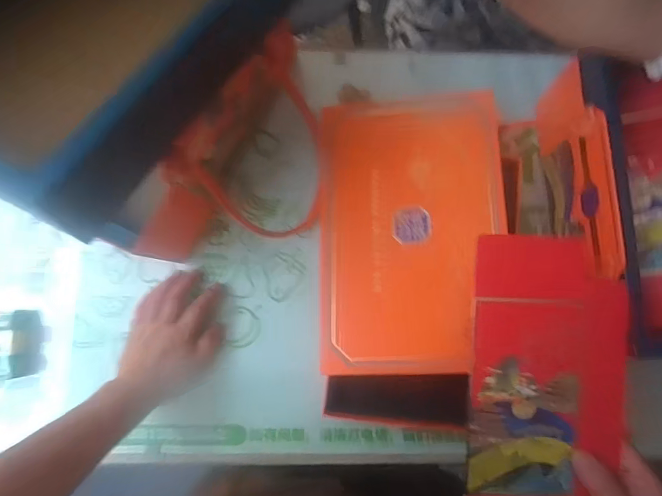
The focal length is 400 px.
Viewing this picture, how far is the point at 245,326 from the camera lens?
56.3 cm

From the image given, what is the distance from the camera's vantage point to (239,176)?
576 mm

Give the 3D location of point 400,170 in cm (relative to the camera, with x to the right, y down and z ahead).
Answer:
(8.9, -10.0, 51.1)

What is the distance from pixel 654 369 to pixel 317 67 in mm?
924

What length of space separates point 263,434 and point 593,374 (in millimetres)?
403

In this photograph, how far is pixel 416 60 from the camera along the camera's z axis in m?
0.61

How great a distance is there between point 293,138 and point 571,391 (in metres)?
0.45

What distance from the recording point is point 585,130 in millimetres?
414

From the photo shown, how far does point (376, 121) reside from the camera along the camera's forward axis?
53.3 centimetres

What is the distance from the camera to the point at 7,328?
56.4 cm

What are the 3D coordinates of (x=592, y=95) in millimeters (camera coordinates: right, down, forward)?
(275, -161, 397)

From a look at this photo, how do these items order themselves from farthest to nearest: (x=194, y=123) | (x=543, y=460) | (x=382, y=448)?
1. (x=382, y=448)
2. (x=194, y=123)
3. (x=543, y=460)

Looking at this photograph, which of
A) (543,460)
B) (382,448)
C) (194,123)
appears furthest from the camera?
(382,448)

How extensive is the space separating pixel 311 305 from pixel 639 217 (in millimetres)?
410

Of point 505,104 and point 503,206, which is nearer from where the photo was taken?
point 503,206

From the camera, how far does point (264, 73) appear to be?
50.7 cm

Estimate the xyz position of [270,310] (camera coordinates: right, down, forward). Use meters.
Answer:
(-0.082, 0.086, 0.567)

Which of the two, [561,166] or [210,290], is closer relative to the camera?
[561,166]

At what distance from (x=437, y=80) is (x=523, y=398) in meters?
0.44

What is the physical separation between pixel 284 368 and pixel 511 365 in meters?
0.31

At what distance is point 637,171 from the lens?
1.330 feet

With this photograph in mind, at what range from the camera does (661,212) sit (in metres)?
0.39

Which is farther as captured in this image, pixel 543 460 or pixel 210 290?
pixel 210 290
